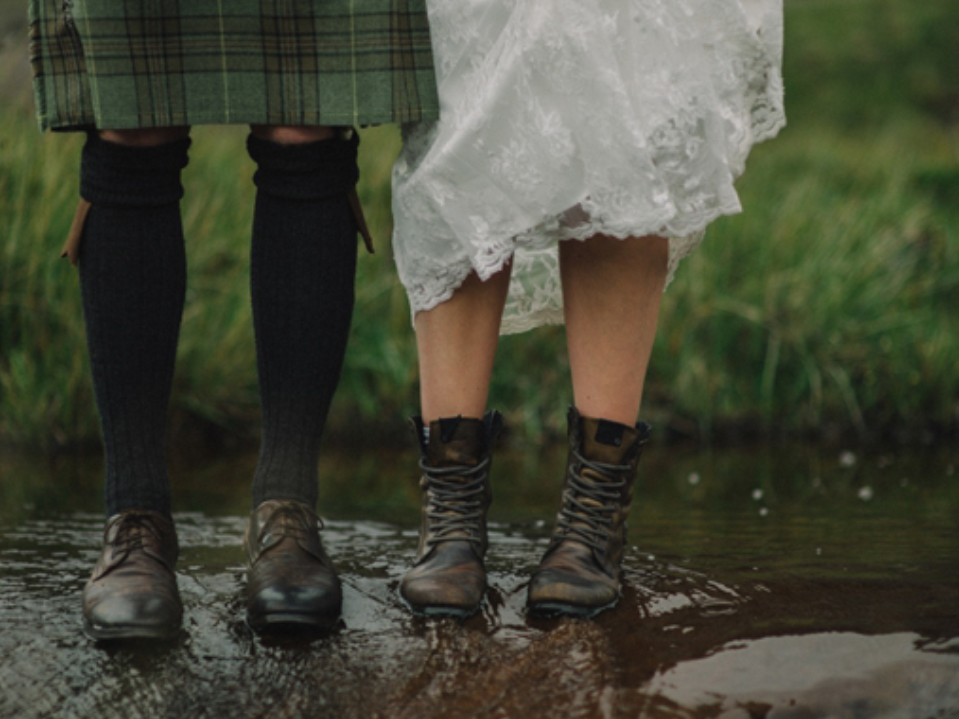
[request] Tell me if the dark grey wool knee sock @ (133, 309) would slide into a 0.16 feet opening without touching the sides. (Y/N)
[reply] N
[request] Now find how far the brown leather boot @ (589, 521) is from the dark grey wool knee sock @ (133, 309). (Unit: feet) Roughly is fine.
[reply] Best guess: 2 feet.
[request] How far is the dark grey wool knee sock @ (133, 309) from where the picture was taken (feet)? Roughly is fine.
[reply] The dark grey wool knee sock @ (133, 309) sits about 6 feet away.
